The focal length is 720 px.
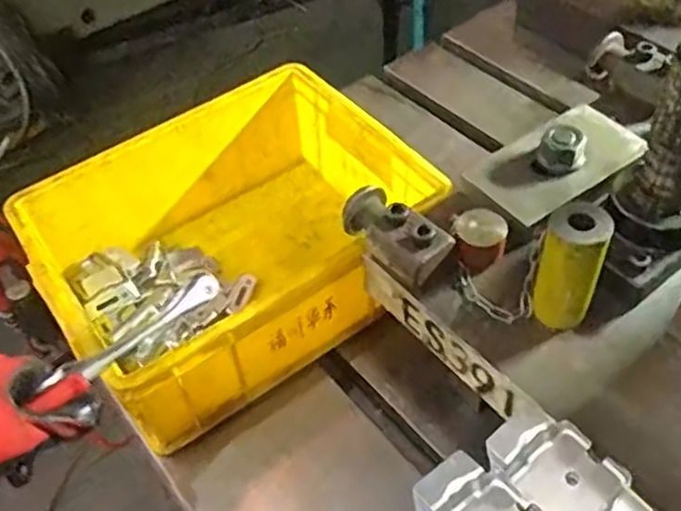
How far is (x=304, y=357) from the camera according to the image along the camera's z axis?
66.9 centimetres

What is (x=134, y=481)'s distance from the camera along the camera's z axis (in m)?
1.53

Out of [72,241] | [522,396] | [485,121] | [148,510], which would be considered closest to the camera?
[522,396]

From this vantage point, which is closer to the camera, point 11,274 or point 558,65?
point 11,274

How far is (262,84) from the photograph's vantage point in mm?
767

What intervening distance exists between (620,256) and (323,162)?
37.5 centimetres

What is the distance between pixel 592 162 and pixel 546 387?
217mm

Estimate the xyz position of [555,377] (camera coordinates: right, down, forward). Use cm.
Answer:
(15.1, 8.6, 50.8)

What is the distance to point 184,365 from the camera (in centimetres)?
55.1

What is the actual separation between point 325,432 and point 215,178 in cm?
31.8

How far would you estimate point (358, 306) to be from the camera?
2.253 feet

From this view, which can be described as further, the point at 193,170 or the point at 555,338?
the point at 193,170

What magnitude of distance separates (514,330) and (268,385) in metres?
0.24

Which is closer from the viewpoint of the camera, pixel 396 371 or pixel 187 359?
pixel 187 359

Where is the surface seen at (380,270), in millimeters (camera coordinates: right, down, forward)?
(32, 12, 585)

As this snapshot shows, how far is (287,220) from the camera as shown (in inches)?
32.20

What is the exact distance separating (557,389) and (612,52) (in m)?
0.37

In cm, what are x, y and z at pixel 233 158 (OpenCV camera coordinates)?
(-11.8, -10.8, 79.4)

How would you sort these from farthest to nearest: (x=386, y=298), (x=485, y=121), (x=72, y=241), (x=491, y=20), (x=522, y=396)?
(x=491, y=20) > (x=485, y=121) > (x=72, y=241) > (x=386, y=298) > (x=522, y=396)

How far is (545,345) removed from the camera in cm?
52.8

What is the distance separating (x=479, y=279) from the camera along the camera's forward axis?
56.9cm

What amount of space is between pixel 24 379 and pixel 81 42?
246.9 cm

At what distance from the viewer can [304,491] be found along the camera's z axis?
59.8 centimetres
